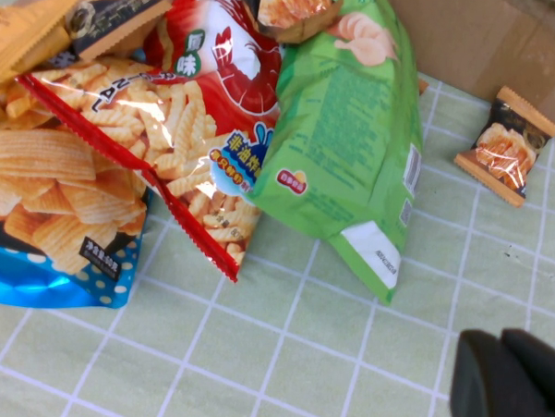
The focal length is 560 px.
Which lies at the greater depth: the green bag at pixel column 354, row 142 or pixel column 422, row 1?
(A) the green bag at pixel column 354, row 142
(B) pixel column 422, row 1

B

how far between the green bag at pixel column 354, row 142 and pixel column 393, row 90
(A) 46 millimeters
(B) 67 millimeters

A

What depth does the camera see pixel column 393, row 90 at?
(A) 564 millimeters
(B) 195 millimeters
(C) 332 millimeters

C

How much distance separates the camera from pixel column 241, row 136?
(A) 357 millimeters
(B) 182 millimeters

A

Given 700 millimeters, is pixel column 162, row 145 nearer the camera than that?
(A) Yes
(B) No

A

